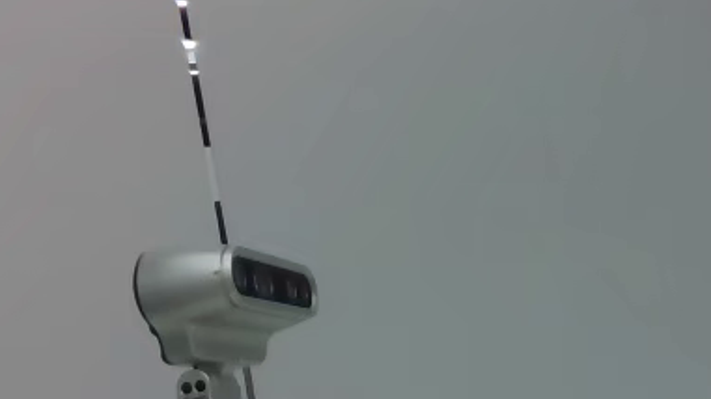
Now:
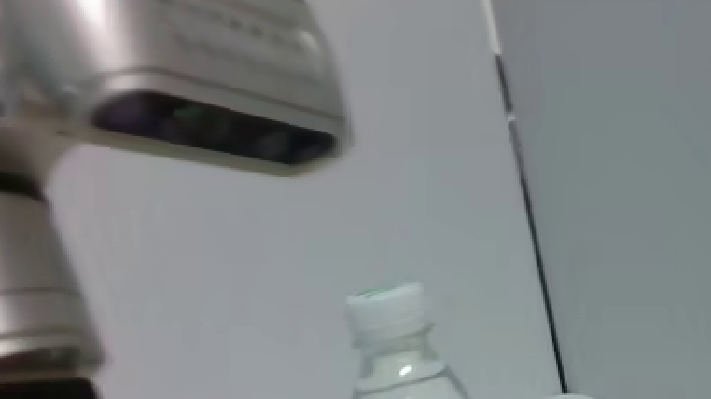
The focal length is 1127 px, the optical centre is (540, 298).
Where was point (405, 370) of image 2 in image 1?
out of view
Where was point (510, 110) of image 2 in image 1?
out of view
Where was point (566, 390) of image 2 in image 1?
out of view
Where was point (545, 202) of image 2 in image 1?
out of view
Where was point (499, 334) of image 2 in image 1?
out of view
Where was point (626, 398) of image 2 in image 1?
out of view
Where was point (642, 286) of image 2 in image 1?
out of view
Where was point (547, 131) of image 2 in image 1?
out of view
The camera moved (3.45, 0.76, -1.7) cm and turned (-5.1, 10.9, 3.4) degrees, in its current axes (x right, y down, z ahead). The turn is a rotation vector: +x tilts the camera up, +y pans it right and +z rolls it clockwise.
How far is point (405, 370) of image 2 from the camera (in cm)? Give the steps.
Match in image 1: out of view, so can't triangulate
Estimated depth ≈ 45.3 cm
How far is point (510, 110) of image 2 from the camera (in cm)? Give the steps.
Match in image 1: out of view, so can't triangulate
Estimated depth ≈ 90.2 cm
